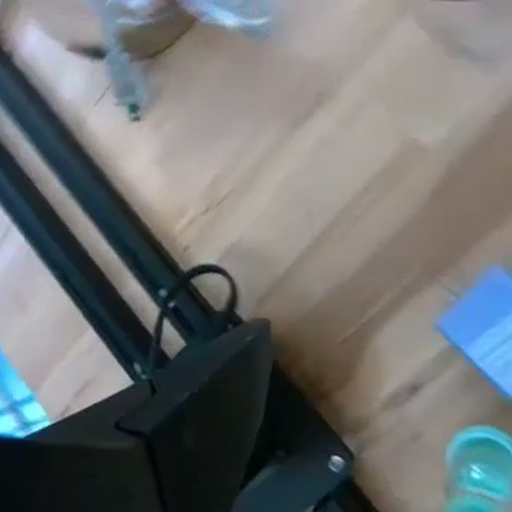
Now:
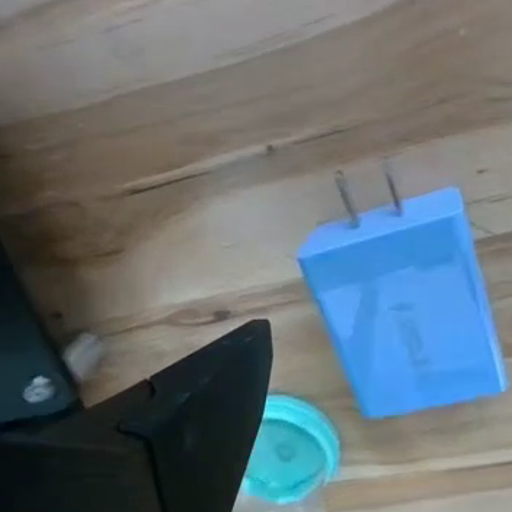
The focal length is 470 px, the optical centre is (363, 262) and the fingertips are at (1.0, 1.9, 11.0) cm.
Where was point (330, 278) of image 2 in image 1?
[457, 328]
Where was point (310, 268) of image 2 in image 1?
[447, 330]
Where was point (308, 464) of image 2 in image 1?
[505, 467]
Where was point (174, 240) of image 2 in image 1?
[370, 360]
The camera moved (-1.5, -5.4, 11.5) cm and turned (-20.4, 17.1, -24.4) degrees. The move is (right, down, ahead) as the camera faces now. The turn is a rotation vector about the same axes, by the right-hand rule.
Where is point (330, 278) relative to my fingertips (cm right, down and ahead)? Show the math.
Match in image 1: (457, 328)
Lens distortion: small
Corrected for the turn = (457, 328) rotated by (20.4, -17.1, 24.4) degrees = (319, 166)
Shift in y = 166 − 278 = -112 px
Pixels from centre = 166 − 262 = -96 px
Depth = (focal length × move down − pixels from centre × move ahead) ÷ shift = (470 × (-5.4) − (-96) × 11.5) ÷ (-112) = (-2538 − (-1104)) ÷ (-112) = -1434 ÷ (-112) = 12.8 cm
Right of the camera = (x − centre x) × depth ÷ focal length = (330 − 363) × 12.8 ÷ 470 = -0.9 cm
Down from the camera = (y − centre y) × depth ÷ focal length = (278 − 262) × 12.8 ÷ 470 = 0.4 cm
From the fingertips = (right, down, depth) − fingertips = (-0.9, 0.4, 12.8) − (1.0, 1.9, 11.0) = (-1.9, -1.5, 1.8) cm
Between the fingers? no
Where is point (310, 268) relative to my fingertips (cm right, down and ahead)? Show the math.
Match in image 1: (447, 330)
Lens distortion: small
Corrected for the turn = (447, 330) rotated by (20.4, -17.1, 24.4) degrees = (309, 163)
Shift in y = 163 − 268 = -105 px
Pixels from centre = 163 − 262 = -99 px
Depth = (focal length × move down − pixels from centre × move ahead) ÷ shift = (470 × (-5.4) − (-99) × 11.5) ÷ (-105) = (-2538 − (-1138.5)) ÷ (-105) = -1399.5 ÷ (-105) = 13.3 cm
Right of the camera = (x − centre x) × depth ÷ focal length = (310 − 363) × 13.3 ÷ 470 = -1.5 cm
Down from the camera = (y − centre y) × depth ÷ focal length = (268 − 262) × 13.3 ÷ 470 = 0.2 cm
From the fingertips = (right, down, depth) − fingertips = (-1.5, 0.2, 13.3) − (1.0, 1.9, 11.0) = (-2.5, -1.7, 2.3) cm
Between the fingers? no
